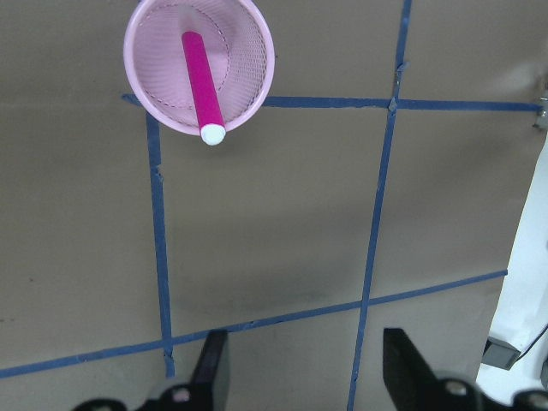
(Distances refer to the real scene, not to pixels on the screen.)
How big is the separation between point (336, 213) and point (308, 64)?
0.519ft

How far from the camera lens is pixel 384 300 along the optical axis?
0.506 metres

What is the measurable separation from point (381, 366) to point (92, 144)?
0.461 m

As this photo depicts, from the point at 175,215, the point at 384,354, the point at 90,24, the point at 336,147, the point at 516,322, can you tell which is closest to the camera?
the point at 384,354

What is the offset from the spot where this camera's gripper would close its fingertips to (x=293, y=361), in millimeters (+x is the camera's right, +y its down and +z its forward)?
(10, 134, 328)

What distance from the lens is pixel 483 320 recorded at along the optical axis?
0.597 meters

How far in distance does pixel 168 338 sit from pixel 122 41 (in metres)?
0.285

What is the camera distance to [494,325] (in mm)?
746

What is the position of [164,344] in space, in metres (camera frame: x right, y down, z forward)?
(-0.115, 0.144, 0.414)

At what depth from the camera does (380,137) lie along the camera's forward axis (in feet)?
1.376

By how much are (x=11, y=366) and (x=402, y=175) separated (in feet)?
1.425

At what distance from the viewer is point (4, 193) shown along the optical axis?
0.312 m

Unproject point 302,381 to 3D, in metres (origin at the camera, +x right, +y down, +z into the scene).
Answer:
(0.034, 0.224, 0.506)

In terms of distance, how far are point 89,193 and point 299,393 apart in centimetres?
35.9

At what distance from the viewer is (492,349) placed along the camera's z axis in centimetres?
72.5

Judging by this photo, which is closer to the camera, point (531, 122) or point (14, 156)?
point (14, 156)

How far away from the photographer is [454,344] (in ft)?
1.944

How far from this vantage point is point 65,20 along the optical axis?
0.942ft

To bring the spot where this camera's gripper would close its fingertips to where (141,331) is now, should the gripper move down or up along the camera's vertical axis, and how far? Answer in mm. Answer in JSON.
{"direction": "down", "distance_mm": 69}

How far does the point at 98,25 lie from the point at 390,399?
589mm

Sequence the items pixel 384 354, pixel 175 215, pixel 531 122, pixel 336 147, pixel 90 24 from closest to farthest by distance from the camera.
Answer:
pixel 384 354 < pixel 90 24 < pixel 175 215 < pixel 336 147 < pixel 531 122

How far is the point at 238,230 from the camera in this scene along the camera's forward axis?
398 millimetres

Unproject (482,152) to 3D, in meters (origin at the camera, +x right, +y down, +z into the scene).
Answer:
(0.248, -0.063, 0.478)

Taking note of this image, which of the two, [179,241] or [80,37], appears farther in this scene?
[179,241]

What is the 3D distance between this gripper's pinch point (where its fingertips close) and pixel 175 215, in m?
0.239

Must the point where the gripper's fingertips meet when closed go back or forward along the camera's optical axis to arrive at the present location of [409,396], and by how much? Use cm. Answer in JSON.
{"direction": "back", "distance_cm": 3.7}
